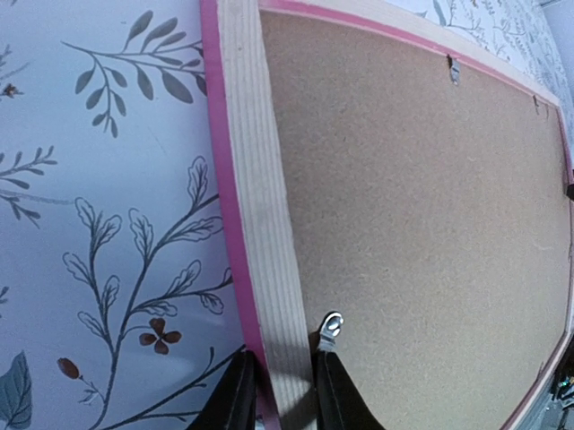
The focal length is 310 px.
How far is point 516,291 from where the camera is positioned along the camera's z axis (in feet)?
0.567

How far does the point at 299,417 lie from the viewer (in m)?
0.088

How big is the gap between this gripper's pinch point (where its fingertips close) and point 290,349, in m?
0.009

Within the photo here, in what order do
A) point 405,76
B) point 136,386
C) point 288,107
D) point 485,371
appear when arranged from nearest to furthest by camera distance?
point 136,386 < point 288,107 < point 405,76 < point 485,371

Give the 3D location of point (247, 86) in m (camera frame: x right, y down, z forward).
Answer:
(-0.011, -0.039, 0.091)

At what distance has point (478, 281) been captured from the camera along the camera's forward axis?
0.483 ft

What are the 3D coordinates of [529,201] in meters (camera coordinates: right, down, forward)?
(0.195, -0.008, 0.189)

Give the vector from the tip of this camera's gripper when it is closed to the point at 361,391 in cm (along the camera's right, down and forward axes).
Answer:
(3.2, 2.3, 1.6)

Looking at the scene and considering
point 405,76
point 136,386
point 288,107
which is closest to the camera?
point 136,386

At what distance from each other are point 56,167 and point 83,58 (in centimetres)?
3.6

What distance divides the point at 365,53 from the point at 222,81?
0.233ft

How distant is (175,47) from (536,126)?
30.2 cm

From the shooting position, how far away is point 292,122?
103 mm

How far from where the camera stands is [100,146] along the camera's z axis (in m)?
0.079

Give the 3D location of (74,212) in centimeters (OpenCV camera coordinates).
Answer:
(-6.1, 0.1, 7.5)

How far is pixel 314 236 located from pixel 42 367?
0.102m

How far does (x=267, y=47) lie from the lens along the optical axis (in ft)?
0.332

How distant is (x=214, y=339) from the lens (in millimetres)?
92

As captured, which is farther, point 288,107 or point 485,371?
point 485,371

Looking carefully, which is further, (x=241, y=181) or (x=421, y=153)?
(x=421, y=153)

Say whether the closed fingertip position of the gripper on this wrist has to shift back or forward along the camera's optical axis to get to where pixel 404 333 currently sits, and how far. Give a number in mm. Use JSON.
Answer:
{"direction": "forward", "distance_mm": 26}

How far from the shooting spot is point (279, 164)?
0.318 ft

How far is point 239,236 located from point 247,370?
0.040 meters

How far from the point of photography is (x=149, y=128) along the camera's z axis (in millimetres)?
86

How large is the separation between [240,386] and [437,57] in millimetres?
182

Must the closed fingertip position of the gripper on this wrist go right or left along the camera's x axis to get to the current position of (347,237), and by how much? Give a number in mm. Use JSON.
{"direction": "right", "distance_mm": 23}
